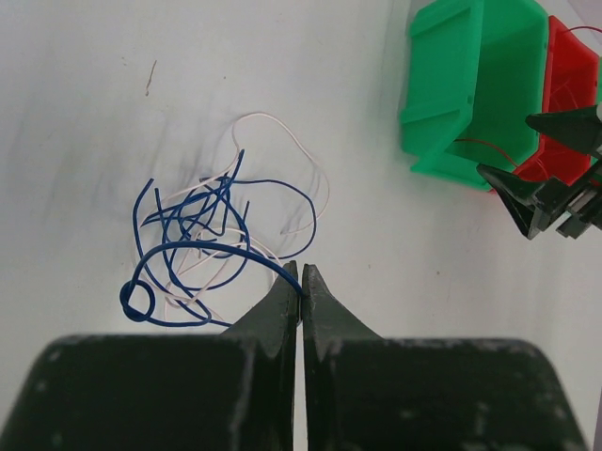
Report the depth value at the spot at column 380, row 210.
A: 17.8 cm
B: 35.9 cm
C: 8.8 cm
B
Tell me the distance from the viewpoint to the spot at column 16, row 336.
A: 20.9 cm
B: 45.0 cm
A
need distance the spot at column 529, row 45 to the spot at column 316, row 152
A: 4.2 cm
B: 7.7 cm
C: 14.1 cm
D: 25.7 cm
D
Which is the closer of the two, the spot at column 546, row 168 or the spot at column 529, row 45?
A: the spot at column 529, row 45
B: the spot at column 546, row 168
A
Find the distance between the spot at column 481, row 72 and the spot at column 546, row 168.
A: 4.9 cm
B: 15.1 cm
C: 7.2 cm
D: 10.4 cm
B
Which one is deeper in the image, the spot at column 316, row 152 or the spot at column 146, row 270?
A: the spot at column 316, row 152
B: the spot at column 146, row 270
A
